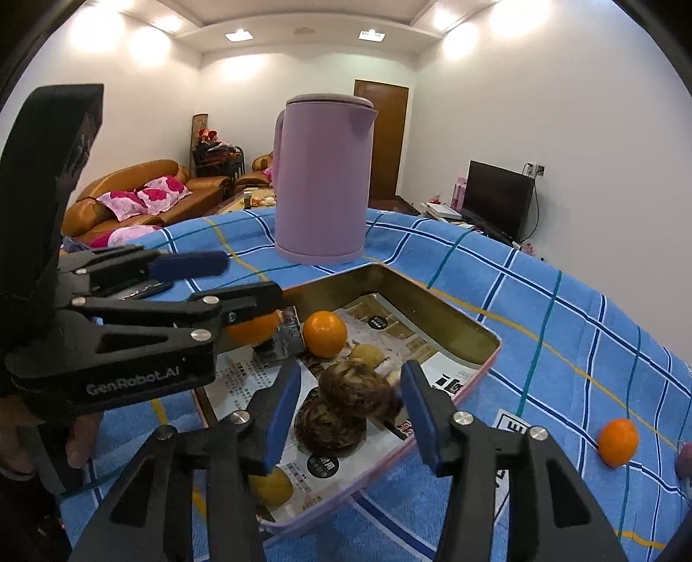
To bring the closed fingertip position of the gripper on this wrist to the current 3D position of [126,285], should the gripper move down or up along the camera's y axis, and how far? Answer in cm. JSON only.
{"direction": "up", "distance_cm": 4.4}

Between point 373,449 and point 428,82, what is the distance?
418.0cm

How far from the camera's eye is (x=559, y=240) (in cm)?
116.6

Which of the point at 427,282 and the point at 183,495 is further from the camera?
the point at 427,282

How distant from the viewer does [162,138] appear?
2523 mm

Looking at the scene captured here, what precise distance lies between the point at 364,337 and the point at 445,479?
0.139 metres

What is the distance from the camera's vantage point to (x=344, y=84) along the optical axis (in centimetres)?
315.0

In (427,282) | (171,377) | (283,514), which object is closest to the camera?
(171,377)

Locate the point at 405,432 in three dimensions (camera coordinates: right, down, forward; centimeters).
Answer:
(3.7, 8.8, 15.6)

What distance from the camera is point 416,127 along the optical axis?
3294 mm

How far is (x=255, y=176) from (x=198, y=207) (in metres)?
0.979

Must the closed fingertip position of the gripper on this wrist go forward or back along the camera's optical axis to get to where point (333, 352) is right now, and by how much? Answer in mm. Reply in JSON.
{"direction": "forward", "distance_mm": 73}

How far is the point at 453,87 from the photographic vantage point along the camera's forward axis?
210.2 cm

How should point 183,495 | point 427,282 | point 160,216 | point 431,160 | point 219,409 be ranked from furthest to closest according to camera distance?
1. point 431,160
2. point 160,216
3. point 427,282
4. point 219,409
5. point 183,495

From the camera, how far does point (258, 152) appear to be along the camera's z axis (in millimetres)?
3574

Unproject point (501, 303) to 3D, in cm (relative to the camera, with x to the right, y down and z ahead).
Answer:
(17.5, 0.7, 27.2)

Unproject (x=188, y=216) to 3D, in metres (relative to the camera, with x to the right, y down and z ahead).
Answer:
(-1.469, -0.748, 2.037)

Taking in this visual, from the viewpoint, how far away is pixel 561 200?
1.108 m

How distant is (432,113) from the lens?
8.909 feet

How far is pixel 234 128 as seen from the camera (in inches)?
129.26

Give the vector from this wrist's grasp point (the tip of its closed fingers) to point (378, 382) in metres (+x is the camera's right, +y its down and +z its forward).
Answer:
(0.014, 0.007, 0.002)

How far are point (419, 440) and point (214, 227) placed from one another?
1.331 ft

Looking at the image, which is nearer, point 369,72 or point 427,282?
point 427,282

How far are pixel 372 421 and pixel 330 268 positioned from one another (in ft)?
0.725

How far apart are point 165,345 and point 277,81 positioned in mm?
4580

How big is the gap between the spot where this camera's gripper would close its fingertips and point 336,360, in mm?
81

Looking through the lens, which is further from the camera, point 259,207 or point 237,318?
point 259,207
